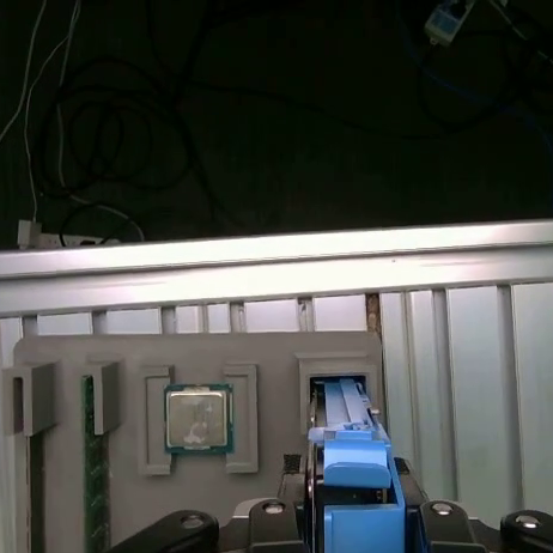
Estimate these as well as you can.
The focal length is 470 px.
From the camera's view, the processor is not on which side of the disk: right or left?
right
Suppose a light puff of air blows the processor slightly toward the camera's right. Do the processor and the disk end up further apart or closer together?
closer together
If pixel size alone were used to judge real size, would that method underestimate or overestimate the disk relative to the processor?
overestimate
